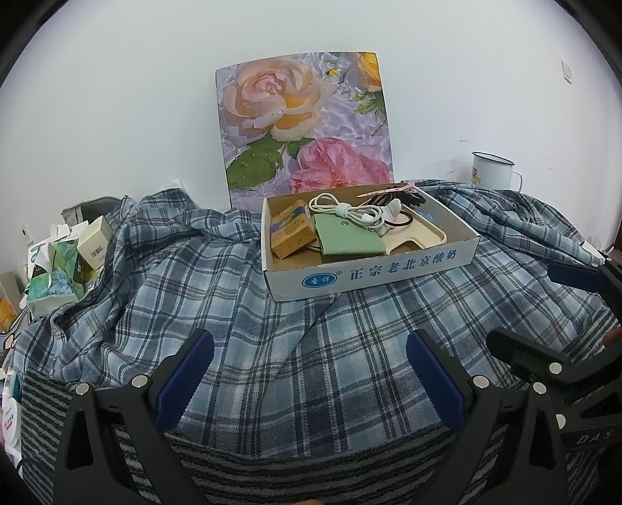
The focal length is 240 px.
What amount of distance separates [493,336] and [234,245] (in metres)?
0.307

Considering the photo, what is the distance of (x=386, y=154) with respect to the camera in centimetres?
37.8

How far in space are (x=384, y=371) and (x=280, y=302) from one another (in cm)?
11.8

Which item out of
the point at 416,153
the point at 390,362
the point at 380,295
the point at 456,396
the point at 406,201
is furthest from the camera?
the point at 416,153

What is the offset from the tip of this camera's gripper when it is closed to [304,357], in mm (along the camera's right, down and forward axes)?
(-5, 40, 45)

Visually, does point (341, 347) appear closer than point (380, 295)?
Yes

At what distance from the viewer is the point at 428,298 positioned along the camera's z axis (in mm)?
211

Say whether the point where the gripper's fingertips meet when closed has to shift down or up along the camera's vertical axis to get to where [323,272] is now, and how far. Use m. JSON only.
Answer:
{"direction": "up", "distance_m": 0.026}

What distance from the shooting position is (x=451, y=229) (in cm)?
27.1

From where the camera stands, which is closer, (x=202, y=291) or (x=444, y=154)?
(x=202, y=291)

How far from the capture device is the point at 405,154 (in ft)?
1.483

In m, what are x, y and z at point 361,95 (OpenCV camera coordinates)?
(0.088, -0.290, 0.337)

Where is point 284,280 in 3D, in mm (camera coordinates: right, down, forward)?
(-23, 16, 208)

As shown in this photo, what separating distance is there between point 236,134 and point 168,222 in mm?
187

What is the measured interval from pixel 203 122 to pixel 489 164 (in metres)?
0.568

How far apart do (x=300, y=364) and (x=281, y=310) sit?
61mm

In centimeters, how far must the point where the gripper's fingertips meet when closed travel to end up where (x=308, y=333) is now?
7.0

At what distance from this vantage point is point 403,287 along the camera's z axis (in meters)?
0.228

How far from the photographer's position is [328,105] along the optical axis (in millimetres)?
343

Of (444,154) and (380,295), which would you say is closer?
(380,295)

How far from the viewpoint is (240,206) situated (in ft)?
1.309

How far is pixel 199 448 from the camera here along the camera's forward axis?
0.094 meters

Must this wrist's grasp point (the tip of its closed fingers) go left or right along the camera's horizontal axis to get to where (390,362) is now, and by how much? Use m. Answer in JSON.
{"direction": "right", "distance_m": 0.060}

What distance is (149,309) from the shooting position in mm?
222

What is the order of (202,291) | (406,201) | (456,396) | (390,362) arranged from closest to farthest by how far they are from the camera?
1. (456,396)
2. (390,362)
3. (202,291)
4. (406,201)

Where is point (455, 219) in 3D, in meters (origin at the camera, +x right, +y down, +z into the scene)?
(0.183, -0.054, 0.259)

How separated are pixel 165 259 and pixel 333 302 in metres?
0.209
